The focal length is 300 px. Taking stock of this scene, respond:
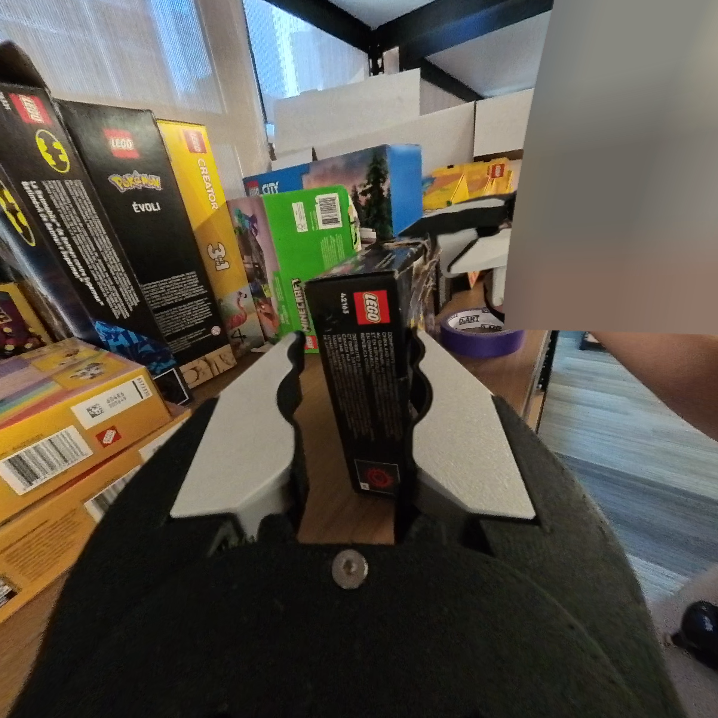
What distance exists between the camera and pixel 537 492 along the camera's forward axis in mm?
65

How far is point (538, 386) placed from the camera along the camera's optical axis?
1.092 metres

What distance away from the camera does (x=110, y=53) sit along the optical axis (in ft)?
1.522

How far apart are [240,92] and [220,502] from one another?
0.835 meters

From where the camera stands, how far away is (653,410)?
1.847 metres

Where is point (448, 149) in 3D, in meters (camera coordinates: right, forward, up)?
(0.168, 0.566, 0.395)

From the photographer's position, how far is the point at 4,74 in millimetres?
193

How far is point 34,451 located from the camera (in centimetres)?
16.1

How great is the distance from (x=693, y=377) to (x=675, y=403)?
0.033m

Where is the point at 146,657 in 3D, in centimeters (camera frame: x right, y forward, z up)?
(-2.9, 4.1, -4.1)

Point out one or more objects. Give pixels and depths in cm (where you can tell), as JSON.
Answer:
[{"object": "long black toy box", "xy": [361, 373], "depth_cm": 14.8}, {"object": "purple tape roll", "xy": [481, 334]}, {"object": "wooden shelf", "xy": [338, 516], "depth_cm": 18.9}, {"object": "green box", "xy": [310, 248], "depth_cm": 33.5}]

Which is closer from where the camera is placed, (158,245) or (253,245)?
(158,245)

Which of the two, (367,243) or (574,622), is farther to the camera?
(367,243)

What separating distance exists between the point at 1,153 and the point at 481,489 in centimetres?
32.2

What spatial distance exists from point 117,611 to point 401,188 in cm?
38.8

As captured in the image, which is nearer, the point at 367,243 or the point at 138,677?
the point at 138,677

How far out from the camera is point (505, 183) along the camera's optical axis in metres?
0.541

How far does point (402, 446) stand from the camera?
6.41 inches
